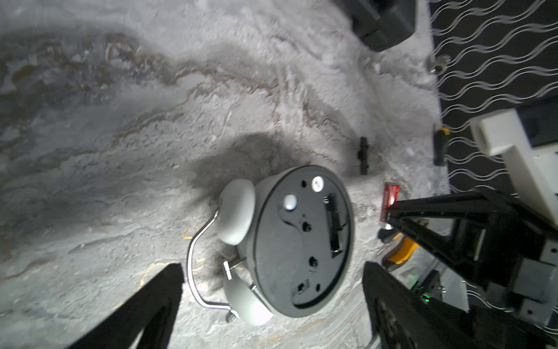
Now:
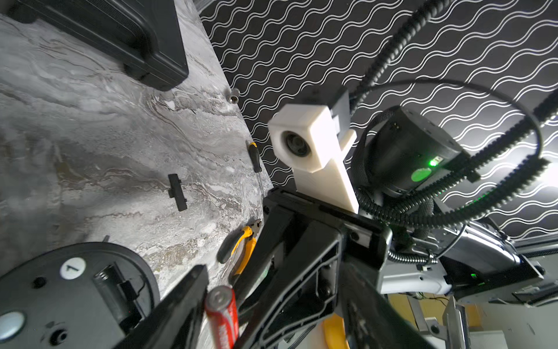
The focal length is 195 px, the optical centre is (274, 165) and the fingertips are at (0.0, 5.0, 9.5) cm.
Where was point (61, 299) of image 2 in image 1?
[310, 201]
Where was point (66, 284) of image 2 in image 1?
[313, 193]
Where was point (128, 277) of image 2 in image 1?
[339, 210]
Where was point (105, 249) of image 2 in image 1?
[334, 179]
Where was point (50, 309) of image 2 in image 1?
[305, 205]
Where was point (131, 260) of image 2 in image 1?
[344, 197]
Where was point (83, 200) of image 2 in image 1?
[311, 136]
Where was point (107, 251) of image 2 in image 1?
[334, 182]
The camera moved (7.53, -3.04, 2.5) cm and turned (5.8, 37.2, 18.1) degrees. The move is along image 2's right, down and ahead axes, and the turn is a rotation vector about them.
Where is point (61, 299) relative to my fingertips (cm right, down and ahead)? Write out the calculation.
In image 1: (310, 201)
Lens distortion: small
Without the rotation = (310, 201) rotated by (-5.8, -37.2, -18.1) degrees = (192, 233)
Shift in x = 192 − 61 = 131 px
Pixels from centre = 192 − 274 = -82 px
Depth = (focal length × move right − pixels from centre × move ahead) / shift = (195 × 7.53 − (-82) × 2.5) / 131 = (1468.35 − (-205)) / 131 = 1673.35 / 131 = 12.8 cm
Right of the camera ≈ -14.0 cm
Down from the camera ≈ 8.3 cm
Offset = (right, down, depth) − fingertips = (-14.0, 8.3, 12.8) − (0.0, 5.0, 9.5) = (-14.0, 3.3, 3.3) cm
Would the fingertips close on that exact spot? no
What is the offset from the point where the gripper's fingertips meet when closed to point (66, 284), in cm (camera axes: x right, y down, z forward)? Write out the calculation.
In image 1: (313, 193)
Lens distortion: small
Without the rotation = (313, 193) rotated by (-5.8, -37.2, -18.1) degrees = (193, 224)
Shift in x = 193 − 66 = 127 px
Pixels from centre = 193 − 274 = -81 px
Depth = (focal length × move right − pixels from centre × move ahead) / shift = (195 × 7.53 − (-81) × 2.5) / 127 = (1468.35 − (-202.5)) / 127 = 1670.85 / 127 = 13.2 cm
Right of the camera ≈ -14.1 cm
Down from the camera ≈ 7.7 cm
Offset = (right, down, depth) − fingertips = (-14.1, 7.7, 13.2) − (0.0, 5.0, 9.5) = (-14.1, 2.7, 3.7) cm
Would the fingertips close on that exact spot? no
